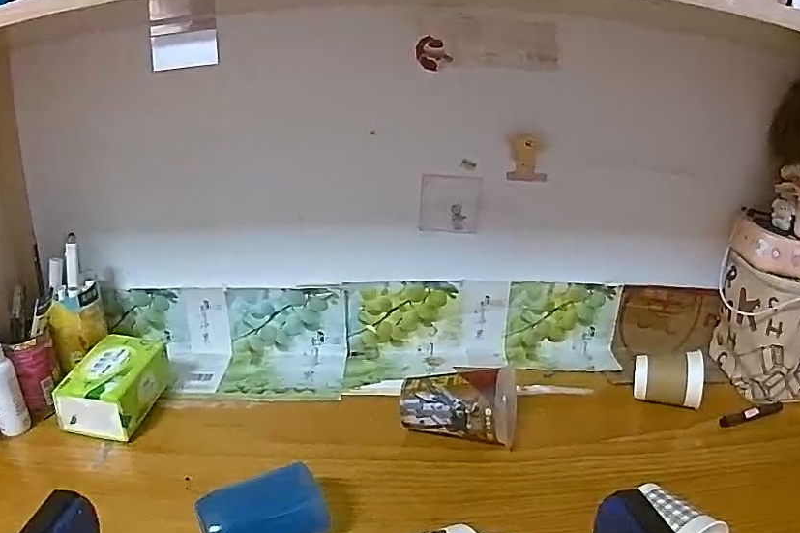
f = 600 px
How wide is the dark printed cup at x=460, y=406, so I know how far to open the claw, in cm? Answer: 6.7 cm
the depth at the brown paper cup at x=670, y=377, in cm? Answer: 60.8 cm
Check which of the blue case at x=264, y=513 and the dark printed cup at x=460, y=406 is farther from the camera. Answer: the dark printed cup
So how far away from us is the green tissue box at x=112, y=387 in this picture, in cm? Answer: 60.0 cm
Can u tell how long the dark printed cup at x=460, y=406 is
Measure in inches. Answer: 4.8 in
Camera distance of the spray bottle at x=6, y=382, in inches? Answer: 23.5 in
